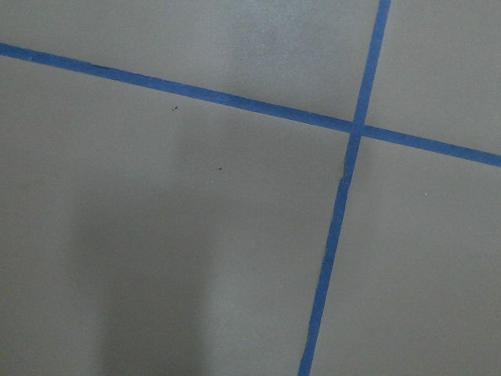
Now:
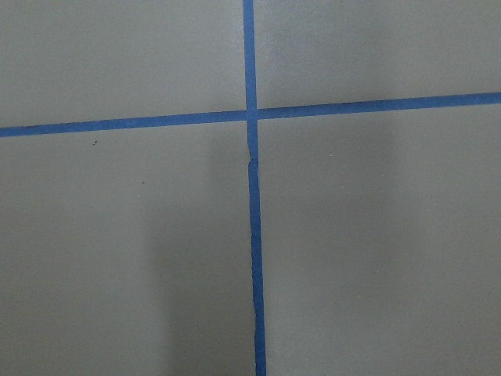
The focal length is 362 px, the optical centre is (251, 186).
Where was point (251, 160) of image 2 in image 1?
[344, 176]
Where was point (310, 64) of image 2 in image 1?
[429, 94]
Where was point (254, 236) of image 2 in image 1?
[326, 256]
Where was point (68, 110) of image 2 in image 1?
[151, 61]
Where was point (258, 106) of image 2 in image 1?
[366, 123]
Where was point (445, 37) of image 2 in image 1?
out of view
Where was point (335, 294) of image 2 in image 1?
[393, 334]
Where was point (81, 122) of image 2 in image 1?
[163, 80]
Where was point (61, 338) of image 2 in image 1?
[79, 319]
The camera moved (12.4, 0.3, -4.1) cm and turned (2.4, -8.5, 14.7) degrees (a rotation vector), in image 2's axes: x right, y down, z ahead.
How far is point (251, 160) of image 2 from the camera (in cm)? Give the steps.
Same point in image 1: (344, 176)
Lens distortion: small
With the camera's turn undone = (344, 176) rotated by (-2.4, 8.5, -14.7) degrees = (399, 159)
Parallax in x = 399 - 251 = 148 px
Pixels from centre = 399 - 251 = 148 px
Depth = (focal length * move right - pixels from centre * move ahead) / parallax = (362 * 12.4 - 148 * (-4.1)) / 148 = (4488.8 - (-606.8)) / 148 = 5095.6 / 148 = 34.4 cm
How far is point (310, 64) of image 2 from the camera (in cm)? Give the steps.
Same point in image 1: (429, 94)
Lens distortion: small
With the camera's turn undone = (429, 94) rotated by (-2.4, 8.5, -14.7) degrees = (467, 51)
Parallax in x = 467 - 310 = 157 px
Pixels from centre = 467 - 251 = 216 px
Depth = (focal length * move right - pixels from centre * move ahead) / parallax = (362 * 12.4 - 216 * (-4.1)) / 157 = (4488.8 - (-885.6)) / 157 = 5374.4 / 157 = 34.2 cm
